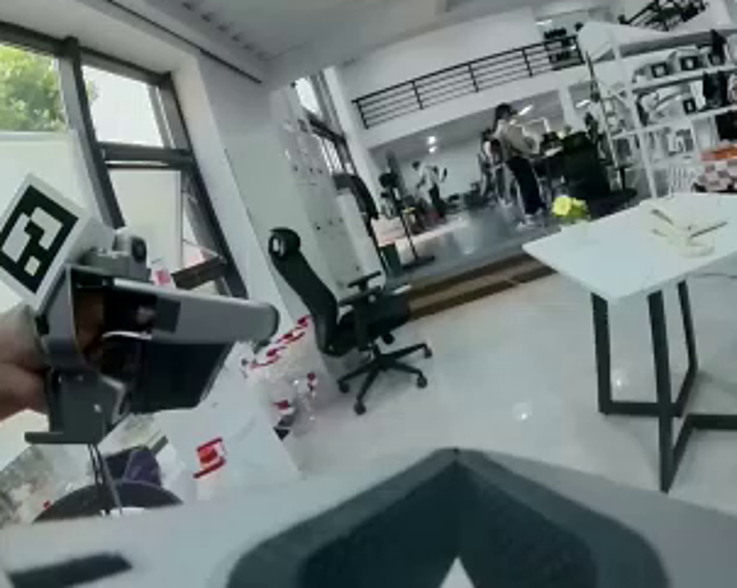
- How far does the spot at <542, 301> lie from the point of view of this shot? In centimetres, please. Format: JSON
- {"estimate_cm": 255}
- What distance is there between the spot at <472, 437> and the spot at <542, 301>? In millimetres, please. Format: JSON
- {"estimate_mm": 1466}
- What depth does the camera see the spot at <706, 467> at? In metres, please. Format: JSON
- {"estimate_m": 0.77}
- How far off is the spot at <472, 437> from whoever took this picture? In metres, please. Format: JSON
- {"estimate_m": 1.51}
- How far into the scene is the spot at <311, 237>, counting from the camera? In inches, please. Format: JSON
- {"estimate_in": 104}
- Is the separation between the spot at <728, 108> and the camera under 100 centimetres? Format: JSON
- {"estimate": false}
